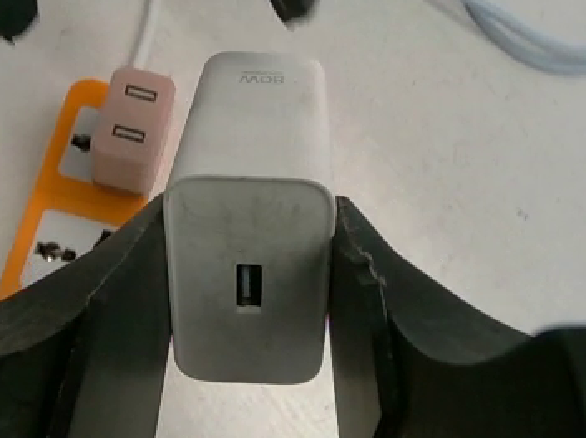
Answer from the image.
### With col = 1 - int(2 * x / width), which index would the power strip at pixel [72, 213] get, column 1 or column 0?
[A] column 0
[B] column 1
B

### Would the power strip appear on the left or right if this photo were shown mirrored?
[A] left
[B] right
B

